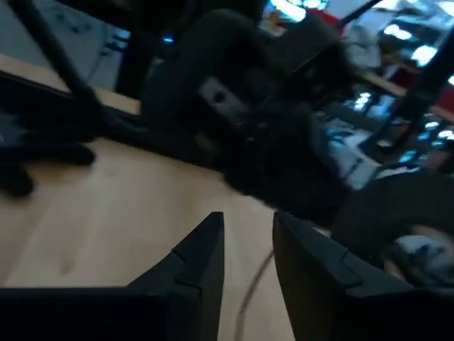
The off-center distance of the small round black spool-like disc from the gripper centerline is 6.3 cm right.
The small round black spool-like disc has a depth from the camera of 11.4 cm.
